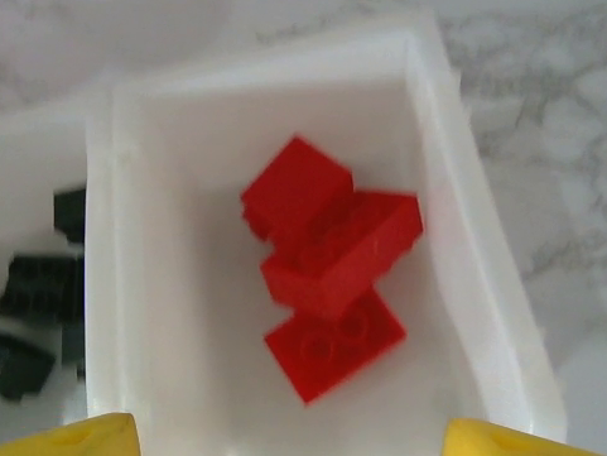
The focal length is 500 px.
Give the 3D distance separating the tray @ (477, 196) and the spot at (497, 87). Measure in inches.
It comes to 5 in.

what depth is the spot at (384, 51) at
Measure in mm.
Roughly 179 mm.

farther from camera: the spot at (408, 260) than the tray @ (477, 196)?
yes

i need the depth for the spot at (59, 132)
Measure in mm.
The camera is 193 mm from the spot at (59, 132).

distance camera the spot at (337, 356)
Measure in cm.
Estimated at 19 cm.

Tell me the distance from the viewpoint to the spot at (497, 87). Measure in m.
Roughly 0.25 m.

